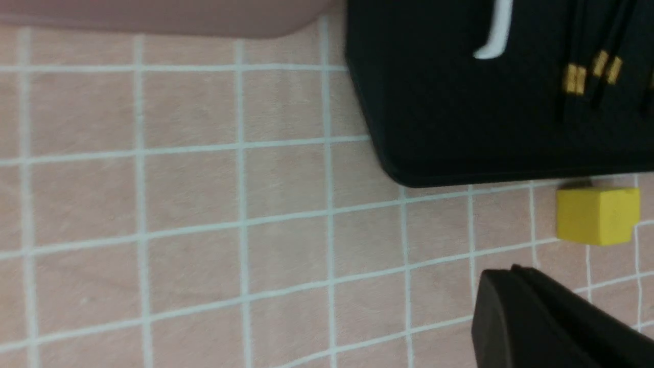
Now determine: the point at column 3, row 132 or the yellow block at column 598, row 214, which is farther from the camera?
yellow block at column 598, row 214
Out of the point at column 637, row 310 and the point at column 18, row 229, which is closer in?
point at column 18, row 229
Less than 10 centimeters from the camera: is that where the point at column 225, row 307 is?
no
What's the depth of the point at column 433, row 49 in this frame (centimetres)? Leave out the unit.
28
